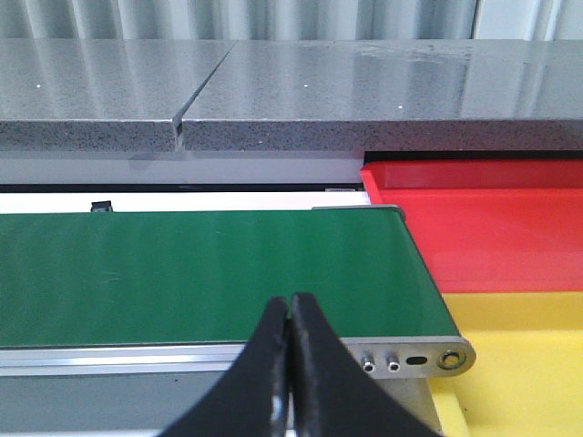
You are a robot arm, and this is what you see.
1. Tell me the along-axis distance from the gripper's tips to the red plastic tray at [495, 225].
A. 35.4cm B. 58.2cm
A
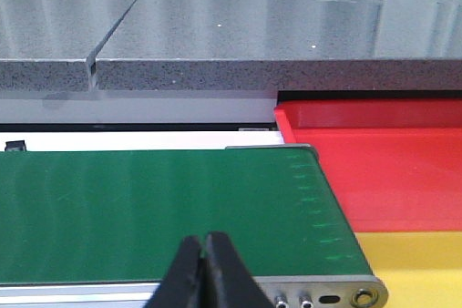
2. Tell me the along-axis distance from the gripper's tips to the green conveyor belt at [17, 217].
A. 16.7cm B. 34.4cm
A
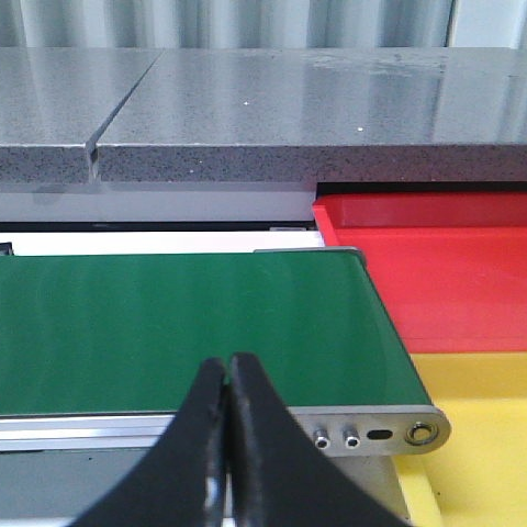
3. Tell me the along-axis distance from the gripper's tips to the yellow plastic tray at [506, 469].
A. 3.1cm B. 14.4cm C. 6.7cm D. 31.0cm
B
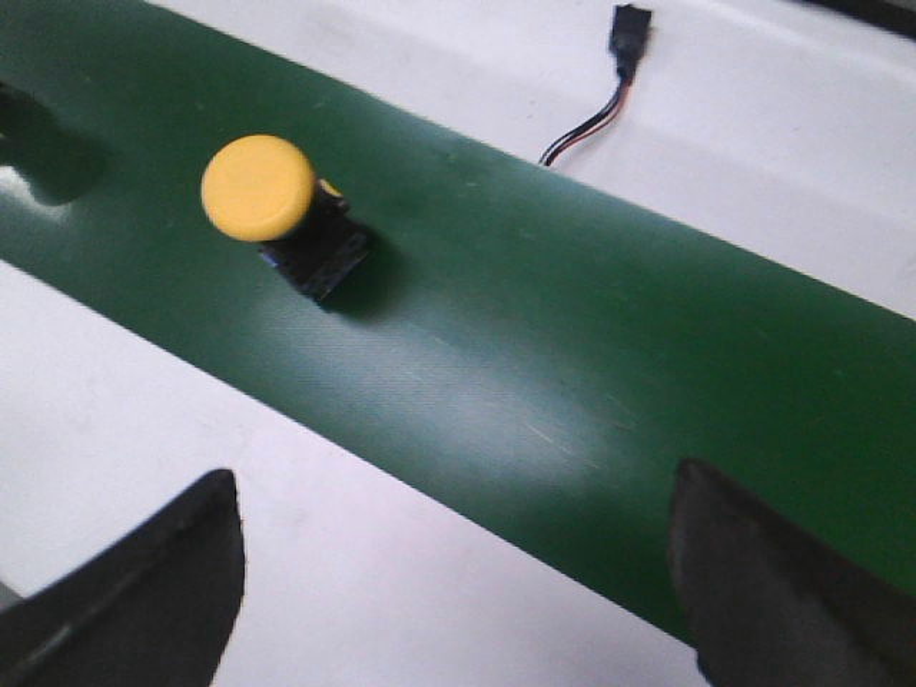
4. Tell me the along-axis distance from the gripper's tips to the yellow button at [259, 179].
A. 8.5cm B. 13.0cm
B
